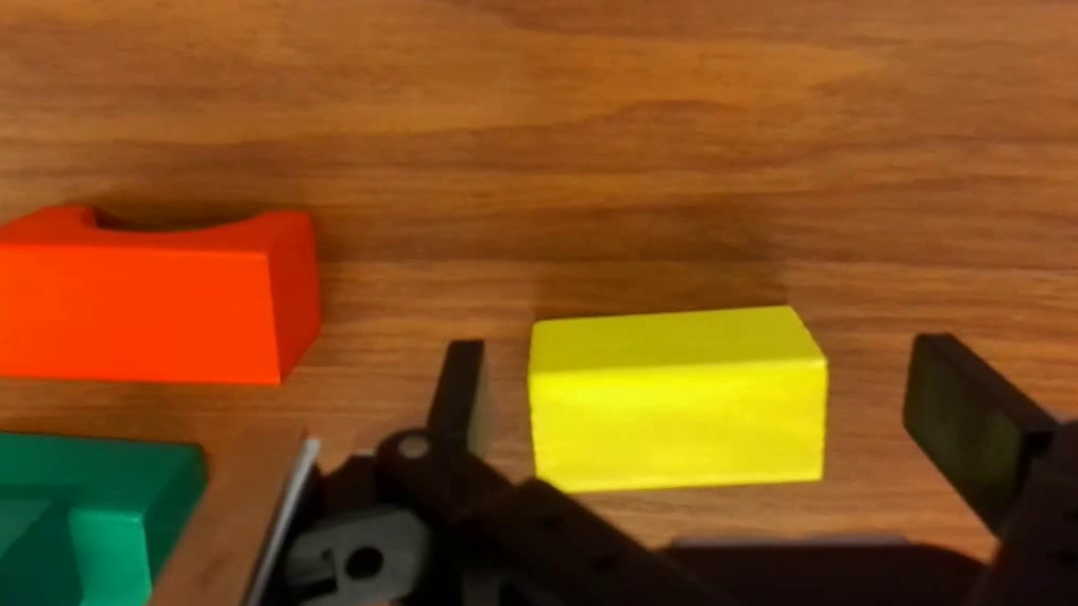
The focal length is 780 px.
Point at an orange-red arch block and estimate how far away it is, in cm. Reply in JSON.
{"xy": [127, 315], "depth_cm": 15.5}
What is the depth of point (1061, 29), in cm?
16.0
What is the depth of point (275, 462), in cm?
10.6
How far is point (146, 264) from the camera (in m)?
0.151
